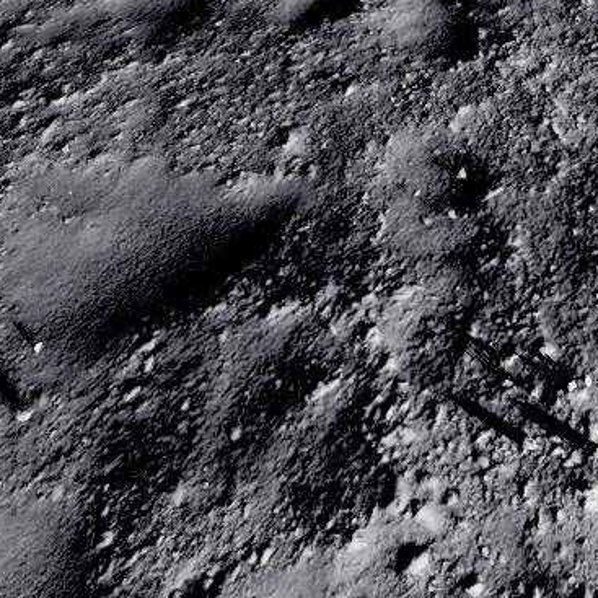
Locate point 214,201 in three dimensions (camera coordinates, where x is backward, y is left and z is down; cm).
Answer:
(-282, 46, -55)

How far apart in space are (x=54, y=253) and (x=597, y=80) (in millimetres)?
3277

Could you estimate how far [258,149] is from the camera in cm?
299

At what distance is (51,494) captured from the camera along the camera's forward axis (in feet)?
7.17

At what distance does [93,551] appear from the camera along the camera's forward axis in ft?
6.78

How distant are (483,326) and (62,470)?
1.79m

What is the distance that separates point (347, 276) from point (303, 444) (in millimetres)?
767

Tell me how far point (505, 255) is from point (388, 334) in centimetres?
69

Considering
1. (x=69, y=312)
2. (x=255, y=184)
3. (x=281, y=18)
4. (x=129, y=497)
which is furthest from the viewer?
(x=281, y=18)

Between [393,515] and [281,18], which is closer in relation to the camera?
[393,515]

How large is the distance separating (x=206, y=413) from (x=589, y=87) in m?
2.82

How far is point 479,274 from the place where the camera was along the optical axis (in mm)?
2353

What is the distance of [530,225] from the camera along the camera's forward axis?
2449 mm

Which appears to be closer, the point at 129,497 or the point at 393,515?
the point at 393,515

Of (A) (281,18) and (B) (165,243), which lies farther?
(A) (281,18)

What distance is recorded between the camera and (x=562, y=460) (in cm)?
195

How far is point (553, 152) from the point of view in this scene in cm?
267

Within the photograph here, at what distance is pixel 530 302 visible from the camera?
2.26 metres

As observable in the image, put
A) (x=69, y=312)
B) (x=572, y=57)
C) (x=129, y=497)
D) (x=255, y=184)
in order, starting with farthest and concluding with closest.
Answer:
(x=572, y=57) → (x=255, y=184) → (x=69, y=312) → (x=129, y=497)

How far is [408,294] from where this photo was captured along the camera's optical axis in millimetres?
2359

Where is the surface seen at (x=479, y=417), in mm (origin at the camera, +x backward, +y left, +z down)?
(-2061, -702, 443)

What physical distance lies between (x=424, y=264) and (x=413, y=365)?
500 millimetres

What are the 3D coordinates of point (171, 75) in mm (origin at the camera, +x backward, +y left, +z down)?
(-3493, 882, -1563)
